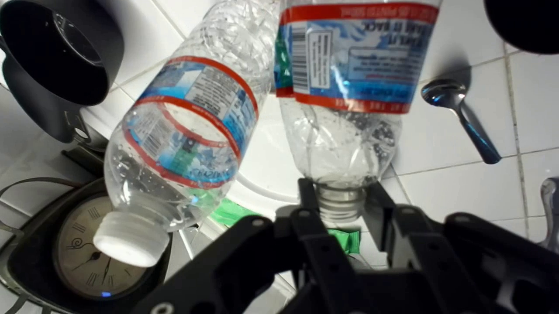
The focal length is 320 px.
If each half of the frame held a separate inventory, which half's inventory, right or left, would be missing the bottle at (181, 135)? right
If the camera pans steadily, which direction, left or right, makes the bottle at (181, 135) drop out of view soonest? right
